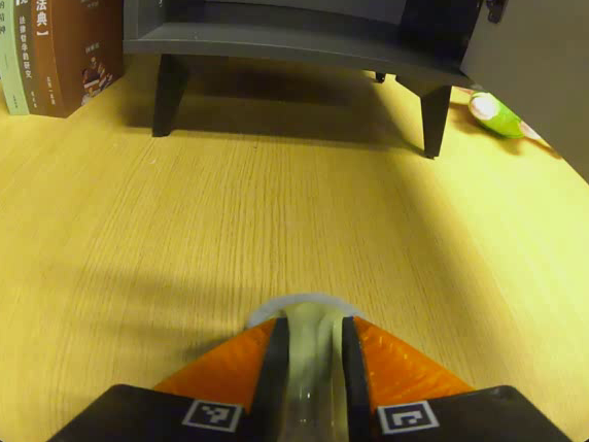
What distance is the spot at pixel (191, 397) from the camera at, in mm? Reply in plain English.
From where the picture was taken, the spot at pixel (191, 397) is about 81 millimetres away.
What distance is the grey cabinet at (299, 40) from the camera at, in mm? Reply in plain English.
From where the picture was taken, the grey cabinet at (299, 40) is about 268 millimetres away.
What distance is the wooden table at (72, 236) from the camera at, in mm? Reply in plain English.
From where the picture was taken, the wooden table at (72, 236) is about 225 millimetres away.
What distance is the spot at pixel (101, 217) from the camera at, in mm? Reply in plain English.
From where the picture was taken, the spot at pixel (101, 217) is about 244 millimetres away.
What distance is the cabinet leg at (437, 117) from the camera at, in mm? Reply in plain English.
From where the picture was taken, the cabinet leg at (437, 117) is about 338 millimetres away.
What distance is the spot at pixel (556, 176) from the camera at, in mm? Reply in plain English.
From where the picture was taken, the spot at pixel (556, 176) is about 382 millimetres away.
